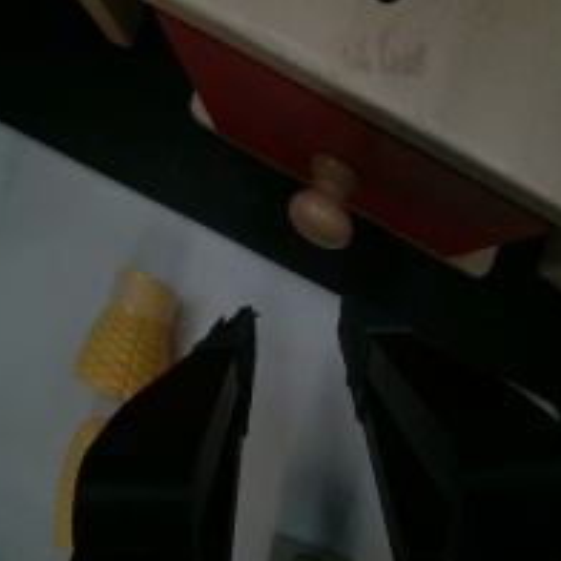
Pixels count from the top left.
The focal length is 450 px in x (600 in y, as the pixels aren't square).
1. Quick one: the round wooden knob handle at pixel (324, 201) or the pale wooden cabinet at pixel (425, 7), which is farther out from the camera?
The round wooden knob handle
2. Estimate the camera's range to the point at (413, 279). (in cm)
22.3 centimeters
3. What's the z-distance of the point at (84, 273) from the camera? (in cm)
21.7 centimeters
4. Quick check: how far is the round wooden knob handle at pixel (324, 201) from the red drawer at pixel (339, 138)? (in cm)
2.4 centimeters
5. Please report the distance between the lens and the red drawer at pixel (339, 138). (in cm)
15.1 centimeters
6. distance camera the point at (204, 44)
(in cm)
14.1 centimeters
